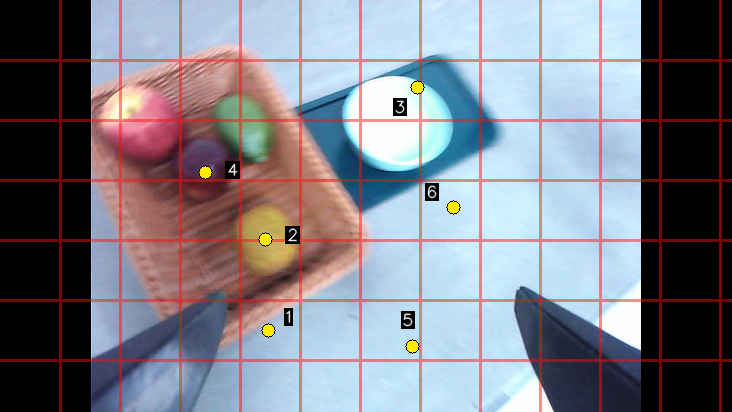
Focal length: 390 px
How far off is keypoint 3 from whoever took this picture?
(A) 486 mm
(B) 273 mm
(A) 486 mm

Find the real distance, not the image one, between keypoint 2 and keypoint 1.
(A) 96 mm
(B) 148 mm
(A) 96 mm

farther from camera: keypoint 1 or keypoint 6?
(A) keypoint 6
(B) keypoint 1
(A) keypoint 6

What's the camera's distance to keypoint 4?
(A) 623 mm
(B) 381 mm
(B) 381 mm

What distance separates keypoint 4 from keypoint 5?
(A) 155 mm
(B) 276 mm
(B) 276 mm

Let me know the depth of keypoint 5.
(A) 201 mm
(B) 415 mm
(B) 415 mm

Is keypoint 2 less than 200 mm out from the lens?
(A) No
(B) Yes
(A) No

